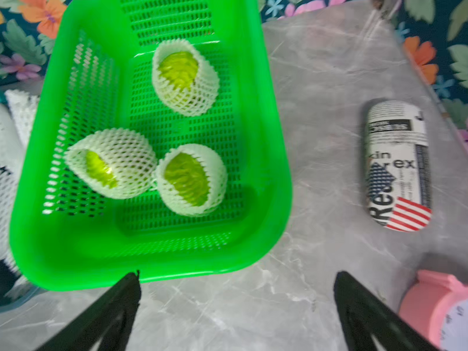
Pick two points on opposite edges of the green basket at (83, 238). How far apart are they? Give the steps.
True size: about 26.4 cm
Edge pixels: (29, 145), (283, 145)
Size in pixels = 283 - 29 = 254 px
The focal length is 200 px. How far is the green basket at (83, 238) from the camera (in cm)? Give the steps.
Distance from the camera = focal length * true size / size in pixels = 200 * 26.4 / 254 = 20.8 cm
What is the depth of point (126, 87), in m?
0.336
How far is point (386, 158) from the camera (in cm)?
24.1
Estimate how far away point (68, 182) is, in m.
0.224
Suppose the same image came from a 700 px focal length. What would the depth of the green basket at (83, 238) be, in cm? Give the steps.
Distance from the camera = focal length * true size / size in pixels = 700 * 26.4 / 254 = 72.8 cm
